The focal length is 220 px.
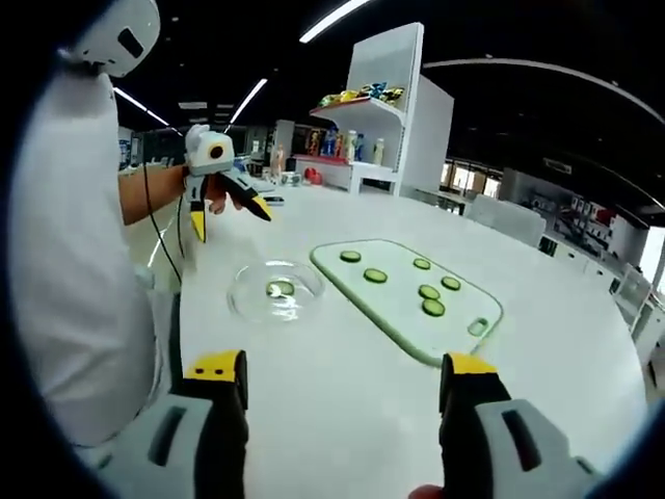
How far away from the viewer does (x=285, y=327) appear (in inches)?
7.77

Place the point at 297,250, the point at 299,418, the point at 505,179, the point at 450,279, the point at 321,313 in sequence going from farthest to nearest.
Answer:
the point at 505,179 → the point at 297,250 → the point at 450,279 → the point at 321,313 → the point at 299,418

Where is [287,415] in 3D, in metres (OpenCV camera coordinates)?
(-0.039, 0.112, 0.116)

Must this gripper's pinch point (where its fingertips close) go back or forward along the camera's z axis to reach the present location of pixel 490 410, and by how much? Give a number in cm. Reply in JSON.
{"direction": "back", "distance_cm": 7.9}

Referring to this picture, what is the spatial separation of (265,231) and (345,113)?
3.875 feet

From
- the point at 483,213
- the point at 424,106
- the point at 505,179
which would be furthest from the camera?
the point at 505,179

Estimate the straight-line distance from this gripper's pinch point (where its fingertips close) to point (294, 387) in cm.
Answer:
6.9

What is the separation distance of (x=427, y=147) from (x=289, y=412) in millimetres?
3382

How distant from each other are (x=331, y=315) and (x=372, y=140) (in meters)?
1.326

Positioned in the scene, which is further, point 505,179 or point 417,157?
point 505,179

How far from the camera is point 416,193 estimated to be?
2.956 meters

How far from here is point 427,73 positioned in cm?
247.8

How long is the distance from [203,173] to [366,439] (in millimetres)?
378

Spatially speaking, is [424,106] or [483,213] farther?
[424,106]

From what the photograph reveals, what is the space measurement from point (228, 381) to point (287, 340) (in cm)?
11.8

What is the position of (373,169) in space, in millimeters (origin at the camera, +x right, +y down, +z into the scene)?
(152, -430, 1113)

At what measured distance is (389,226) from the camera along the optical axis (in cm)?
58.2

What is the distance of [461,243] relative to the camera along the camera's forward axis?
1.801 feet

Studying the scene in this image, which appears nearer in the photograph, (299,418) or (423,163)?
(299,418)

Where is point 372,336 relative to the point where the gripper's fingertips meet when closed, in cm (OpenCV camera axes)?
(1.6, 2.9, 7.7)

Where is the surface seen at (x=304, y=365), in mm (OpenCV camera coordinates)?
(-33, 94, 161)

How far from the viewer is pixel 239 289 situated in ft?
0.784

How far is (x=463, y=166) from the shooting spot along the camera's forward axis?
469.7 cm

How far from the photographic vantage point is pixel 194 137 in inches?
9.55

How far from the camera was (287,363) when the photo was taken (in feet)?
0.524

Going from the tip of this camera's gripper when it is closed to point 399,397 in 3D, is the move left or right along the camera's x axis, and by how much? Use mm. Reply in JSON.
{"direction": "right", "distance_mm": 31}

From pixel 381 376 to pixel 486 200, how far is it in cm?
124.9
